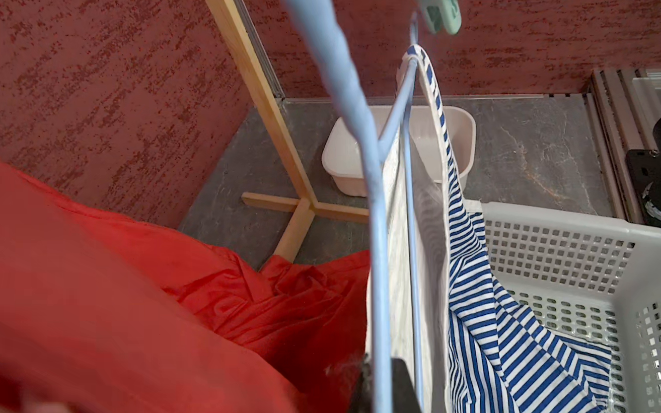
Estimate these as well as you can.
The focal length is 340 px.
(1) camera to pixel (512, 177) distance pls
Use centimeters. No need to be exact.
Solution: About 52 cm
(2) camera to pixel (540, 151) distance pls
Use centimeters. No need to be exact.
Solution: About 53 cm
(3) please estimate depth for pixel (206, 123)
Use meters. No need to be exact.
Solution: About 0.72 m
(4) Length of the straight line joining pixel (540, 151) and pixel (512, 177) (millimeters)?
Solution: About 74 mm
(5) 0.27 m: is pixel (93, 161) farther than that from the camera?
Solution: Yes
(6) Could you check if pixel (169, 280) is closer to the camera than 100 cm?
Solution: Yes
